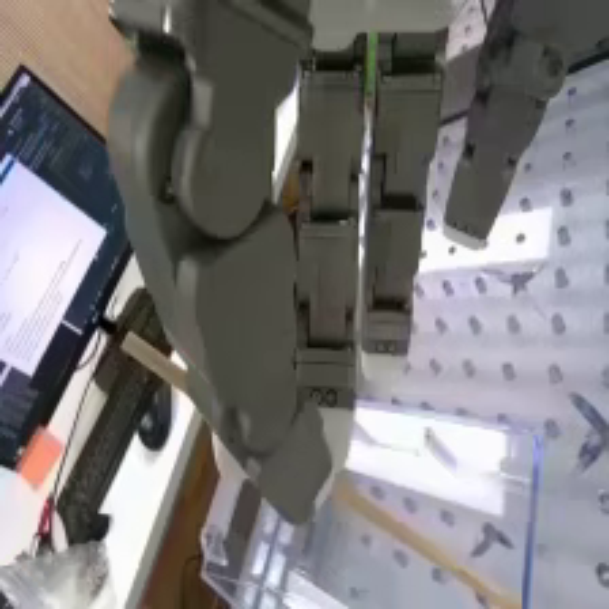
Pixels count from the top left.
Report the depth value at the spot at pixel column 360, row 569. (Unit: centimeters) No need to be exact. ~24 centimeters
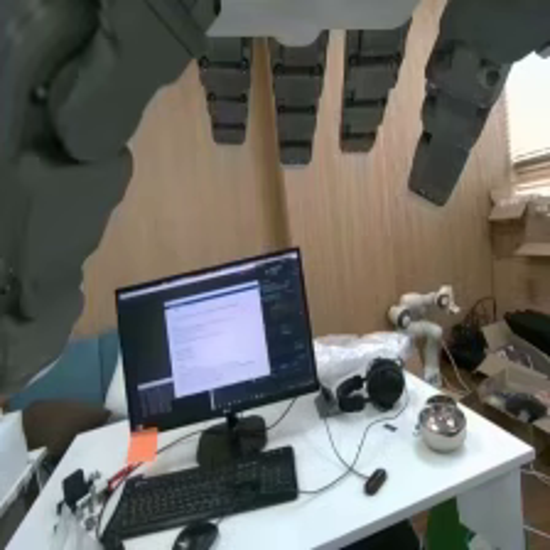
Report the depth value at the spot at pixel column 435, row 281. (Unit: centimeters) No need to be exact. ~313 centimeters
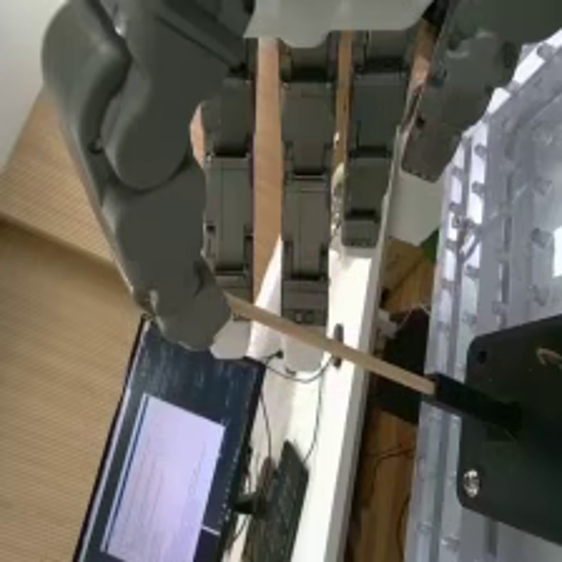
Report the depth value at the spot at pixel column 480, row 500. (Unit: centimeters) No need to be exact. ~17 centimeters
